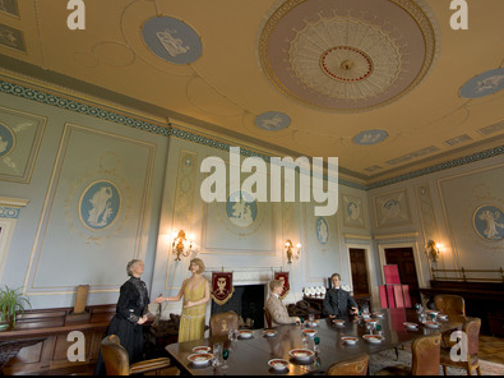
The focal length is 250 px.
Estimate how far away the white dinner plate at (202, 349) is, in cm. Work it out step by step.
Opposite edges: (192, 349), (211, 349)
Actual span ≈ 18.3 cm
Span in the image = 211 − 192 = 19 px
Depth = focal length × actual span ÷ span in the image = 250 × 18.3 ÷ 19 = 240.8 cm
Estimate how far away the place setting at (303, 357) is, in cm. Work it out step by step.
Opposite edges: (289, 356), (314, 356)
Actual span ≈ 21.8 cm
Span in the image = 314 − 289 = 25 px
Depth = focal length × actual span ÷ span in the image = 250 × 21.8 ÷ 25 = 218.0 cm
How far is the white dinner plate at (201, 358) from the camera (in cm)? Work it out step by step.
Opposite edges: (187, 358), (212, 358)
Actual span ≈ 21.4 cm
Span in the image = 212 − 187 = 25 px
Depth = focal length × actual span ÷ span in the image = 250 × 21.4 ÷ 25 = 214.0 cm
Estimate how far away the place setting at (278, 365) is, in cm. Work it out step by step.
Opposite edges: (267, 365), (289, 365)
Actual span ≈ 16.7 cm
Span in the image = 289 − 267 = 22 px
Depth = focal length × actual span ÷ span in the image = 250 × 16.7 ÷ 22 = 189.8 cm
